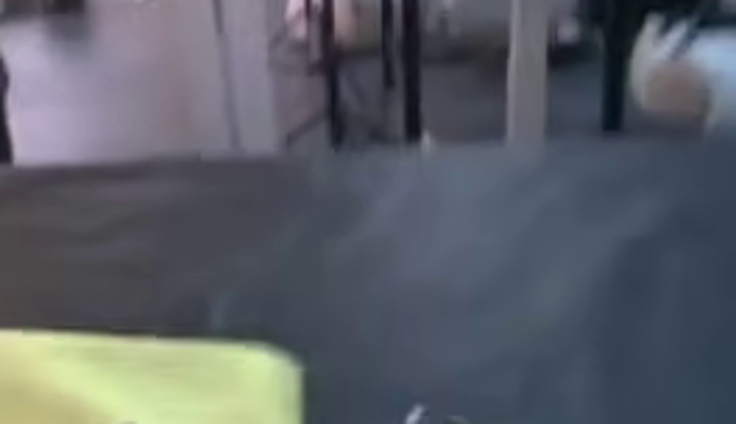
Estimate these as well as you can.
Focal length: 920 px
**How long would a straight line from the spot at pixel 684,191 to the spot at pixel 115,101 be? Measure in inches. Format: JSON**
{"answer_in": 125.4}

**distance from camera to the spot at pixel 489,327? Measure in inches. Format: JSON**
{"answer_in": 15.9}

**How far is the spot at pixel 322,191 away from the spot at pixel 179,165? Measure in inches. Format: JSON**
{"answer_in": 4.1}

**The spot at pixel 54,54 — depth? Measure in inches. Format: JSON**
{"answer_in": 162.6}

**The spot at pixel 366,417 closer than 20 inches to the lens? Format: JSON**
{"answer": true}

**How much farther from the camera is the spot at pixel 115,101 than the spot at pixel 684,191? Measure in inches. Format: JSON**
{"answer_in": 115.9}

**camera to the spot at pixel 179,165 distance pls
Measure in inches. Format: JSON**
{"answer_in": 23.0}

